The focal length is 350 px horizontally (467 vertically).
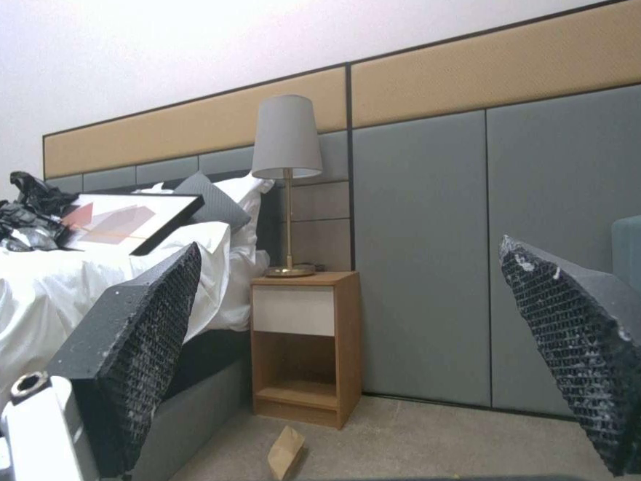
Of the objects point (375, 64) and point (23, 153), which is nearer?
point (375, 64)

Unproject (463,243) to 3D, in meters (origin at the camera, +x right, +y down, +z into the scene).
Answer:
(0.602, 0.010, 1.484)

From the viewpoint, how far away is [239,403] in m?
1.500

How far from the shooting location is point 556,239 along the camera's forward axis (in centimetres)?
136.1

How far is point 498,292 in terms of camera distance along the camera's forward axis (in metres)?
1.427

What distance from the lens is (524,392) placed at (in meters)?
1.394

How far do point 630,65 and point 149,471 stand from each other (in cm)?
195.3

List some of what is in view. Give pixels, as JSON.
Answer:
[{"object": "wooden nightstand", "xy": [305, 345]}]

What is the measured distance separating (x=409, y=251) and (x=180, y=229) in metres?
0.952

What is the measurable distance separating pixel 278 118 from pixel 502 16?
1.028 meters

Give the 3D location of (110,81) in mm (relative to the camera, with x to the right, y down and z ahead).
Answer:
(-1355, -771, 2253)

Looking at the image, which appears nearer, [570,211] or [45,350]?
[45,350]

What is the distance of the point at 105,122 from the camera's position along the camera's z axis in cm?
211.9

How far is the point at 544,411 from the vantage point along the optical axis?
54.21 inches

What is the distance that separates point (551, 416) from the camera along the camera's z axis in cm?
137.6

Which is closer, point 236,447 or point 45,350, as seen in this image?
point 45,350

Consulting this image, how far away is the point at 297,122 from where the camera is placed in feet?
5.140

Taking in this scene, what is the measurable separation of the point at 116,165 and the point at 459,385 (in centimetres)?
204.6
